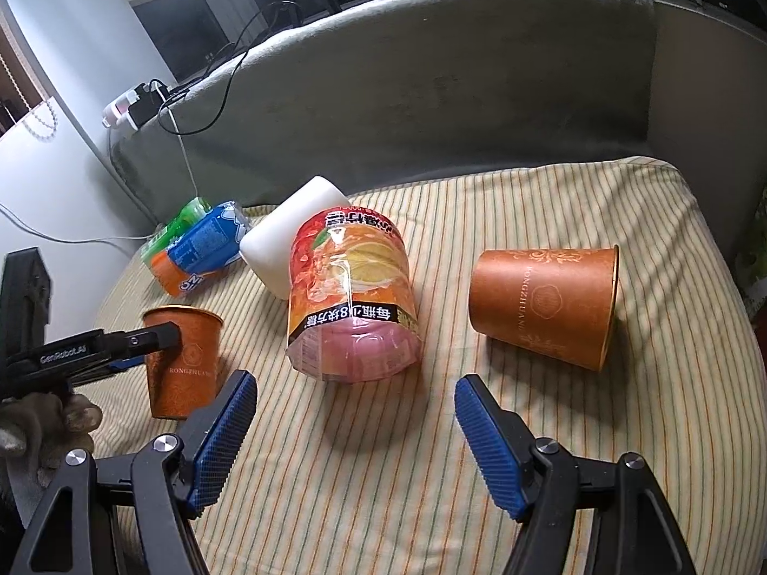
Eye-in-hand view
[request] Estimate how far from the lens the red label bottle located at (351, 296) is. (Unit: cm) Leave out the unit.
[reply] 17.4
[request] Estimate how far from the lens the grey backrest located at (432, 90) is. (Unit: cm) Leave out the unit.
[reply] 30.9
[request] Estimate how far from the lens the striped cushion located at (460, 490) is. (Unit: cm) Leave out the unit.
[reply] 15.5
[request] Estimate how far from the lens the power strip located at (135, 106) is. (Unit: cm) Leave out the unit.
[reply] 39.8
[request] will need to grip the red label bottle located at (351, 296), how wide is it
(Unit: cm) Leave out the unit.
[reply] 7.5
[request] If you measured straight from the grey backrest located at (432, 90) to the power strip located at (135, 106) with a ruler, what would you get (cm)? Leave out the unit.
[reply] 46.1
